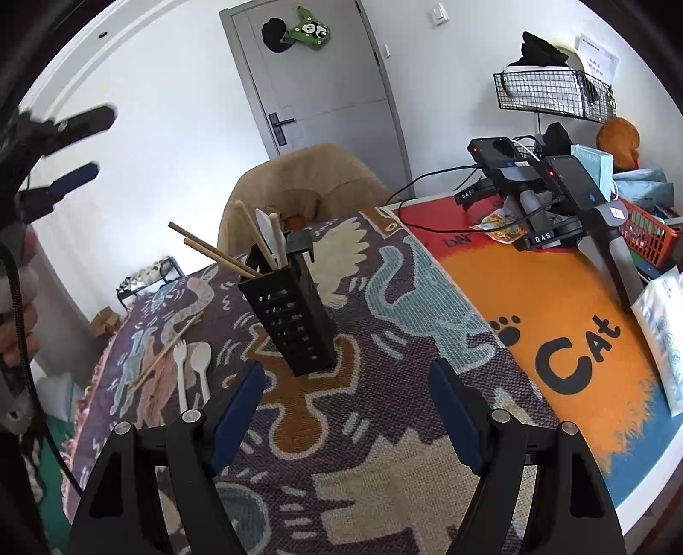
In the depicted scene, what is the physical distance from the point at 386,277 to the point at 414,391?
17.2 centimetres

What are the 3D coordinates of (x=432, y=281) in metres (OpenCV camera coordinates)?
(0.106, -0.016, 0.312)

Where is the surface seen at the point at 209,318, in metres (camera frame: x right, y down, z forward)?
(-0.227, 0.041, 0.395)

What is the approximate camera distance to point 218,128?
130.2 centimetres

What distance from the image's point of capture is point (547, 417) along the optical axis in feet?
0.465

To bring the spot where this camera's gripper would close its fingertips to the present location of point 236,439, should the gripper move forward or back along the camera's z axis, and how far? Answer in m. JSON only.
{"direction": "back", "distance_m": 0.055}

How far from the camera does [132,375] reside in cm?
33.2

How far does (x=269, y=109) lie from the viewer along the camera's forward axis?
1.294 metres

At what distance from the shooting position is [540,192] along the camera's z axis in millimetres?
296

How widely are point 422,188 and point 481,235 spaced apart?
4.475ft

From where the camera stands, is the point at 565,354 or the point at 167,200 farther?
the point at 167,200

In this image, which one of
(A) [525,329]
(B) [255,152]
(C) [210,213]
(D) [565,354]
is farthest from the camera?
(C) [210,213]

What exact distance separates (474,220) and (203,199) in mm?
1749

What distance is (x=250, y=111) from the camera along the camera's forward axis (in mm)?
1279

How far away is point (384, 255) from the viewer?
0.392m

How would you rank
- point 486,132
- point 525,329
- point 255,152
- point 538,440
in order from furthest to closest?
point 255,152 → point 486,132 → point 525,329 → point 538,440

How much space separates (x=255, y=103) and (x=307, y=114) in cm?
34.4

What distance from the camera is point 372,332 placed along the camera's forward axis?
28.3cm

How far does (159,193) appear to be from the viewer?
144.6cm

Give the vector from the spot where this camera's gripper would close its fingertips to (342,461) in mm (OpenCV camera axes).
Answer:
(-4, 96, 49)

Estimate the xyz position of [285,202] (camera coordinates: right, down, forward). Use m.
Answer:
(-0.176, -0.267, 0.723)

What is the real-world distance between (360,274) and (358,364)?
0.503ft

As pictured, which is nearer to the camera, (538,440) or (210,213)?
(538,440)

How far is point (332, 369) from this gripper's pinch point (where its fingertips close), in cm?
13.5

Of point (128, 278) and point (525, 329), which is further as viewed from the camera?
point (128, 278)

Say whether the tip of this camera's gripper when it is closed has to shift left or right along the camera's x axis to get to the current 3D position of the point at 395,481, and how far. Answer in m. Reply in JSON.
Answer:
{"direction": "right", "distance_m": 0.035}

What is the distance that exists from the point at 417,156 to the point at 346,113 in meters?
0.529
